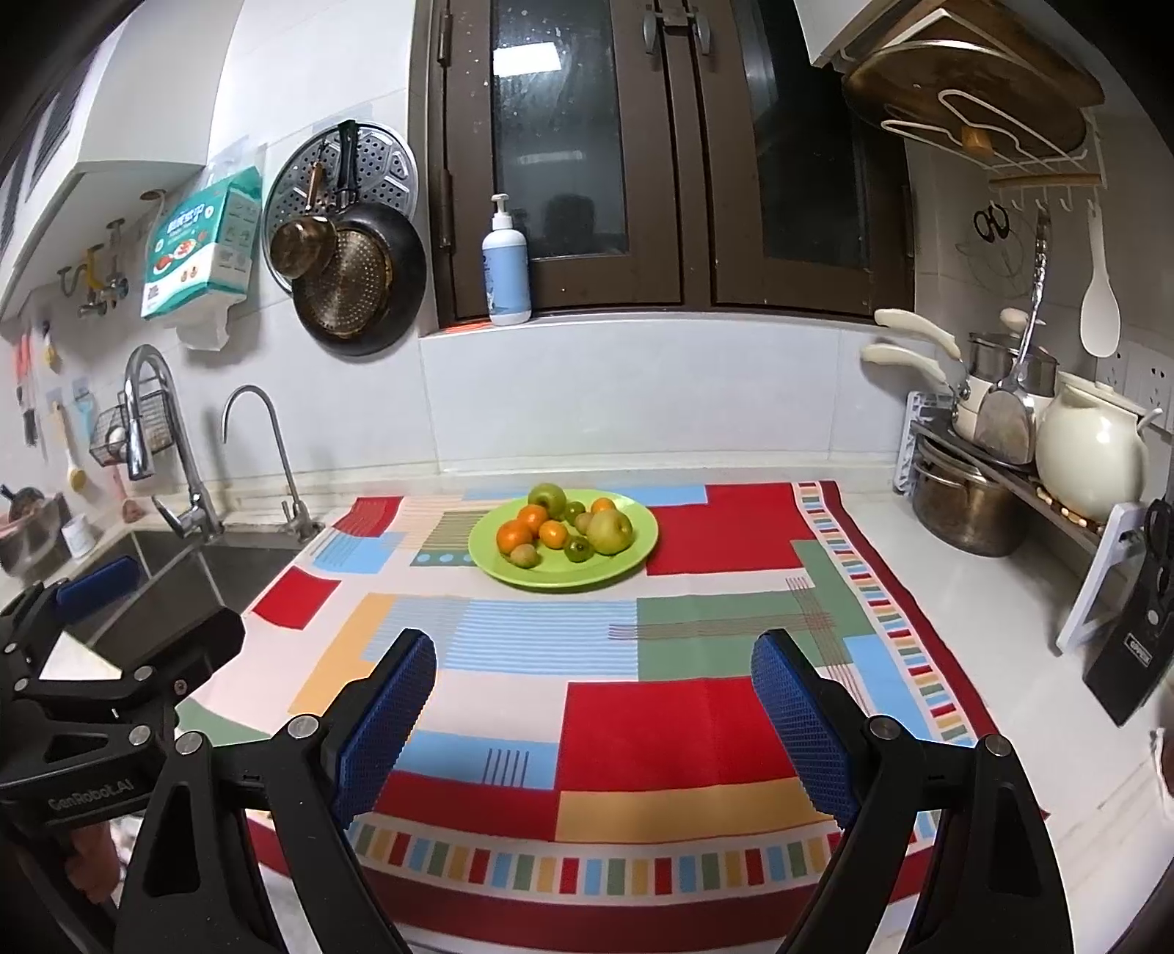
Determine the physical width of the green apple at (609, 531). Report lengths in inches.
1.9 in
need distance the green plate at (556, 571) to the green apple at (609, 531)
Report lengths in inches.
2.8 in
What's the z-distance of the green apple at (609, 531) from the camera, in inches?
18.8 in
